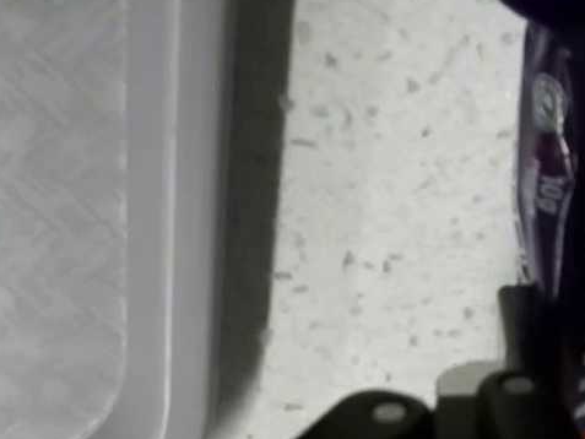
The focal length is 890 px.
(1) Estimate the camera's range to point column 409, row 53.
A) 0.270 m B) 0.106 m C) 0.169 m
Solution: C
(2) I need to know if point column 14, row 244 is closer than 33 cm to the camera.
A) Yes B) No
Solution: A
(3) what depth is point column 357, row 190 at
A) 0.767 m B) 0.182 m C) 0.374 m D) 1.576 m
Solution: B
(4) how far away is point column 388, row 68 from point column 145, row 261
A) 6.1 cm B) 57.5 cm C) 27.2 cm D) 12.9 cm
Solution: A
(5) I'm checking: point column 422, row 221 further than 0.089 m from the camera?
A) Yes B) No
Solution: A
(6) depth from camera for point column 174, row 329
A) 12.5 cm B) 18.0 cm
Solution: B
